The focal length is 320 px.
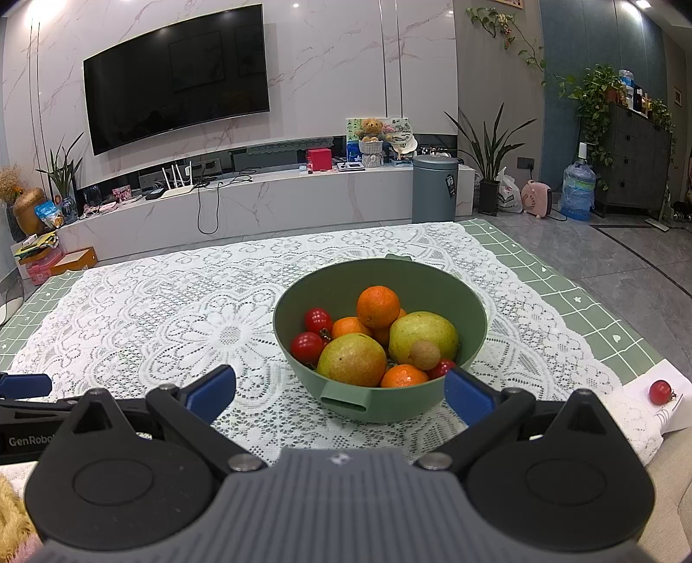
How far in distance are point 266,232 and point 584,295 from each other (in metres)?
1.677

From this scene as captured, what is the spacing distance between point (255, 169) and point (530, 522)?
2132mm

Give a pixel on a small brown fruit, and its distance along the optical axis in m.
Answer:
(424, 354), 0.271 m

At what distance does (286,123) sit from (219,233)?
2.544 feet

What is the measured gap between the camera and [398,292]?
379 millimetres

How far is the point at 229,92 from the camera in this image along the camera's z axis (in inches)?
60.47

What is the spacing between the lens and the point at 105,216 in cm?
161.6

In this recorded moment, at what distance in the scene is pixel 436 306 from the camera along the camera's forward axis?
1.153 feet

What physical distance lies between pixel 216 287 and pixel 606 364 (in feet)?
1.924

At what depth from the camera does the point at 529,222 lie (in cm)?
184.0

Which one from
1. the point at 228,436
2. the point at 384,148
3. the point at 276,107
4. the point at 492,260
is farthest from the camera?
the point at 384,148

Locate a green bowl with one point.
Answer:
(414,406)

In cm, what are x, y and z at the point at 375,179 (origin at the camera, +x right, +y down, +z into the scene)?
(19.8, -63.3, 176.3)

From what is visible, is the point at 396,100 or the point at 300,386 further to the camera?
the point at 396,100

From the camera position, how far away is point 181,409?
0.074 metres

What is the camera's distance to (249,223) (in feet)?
5.895

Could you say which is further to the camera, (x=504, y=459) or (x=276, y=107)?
(x=276, y=107)

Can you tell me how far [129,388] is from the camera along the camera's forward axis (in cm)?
32.1

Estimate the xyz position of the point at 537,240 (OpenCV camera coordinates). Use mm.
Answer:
(1133, -293, 1606)
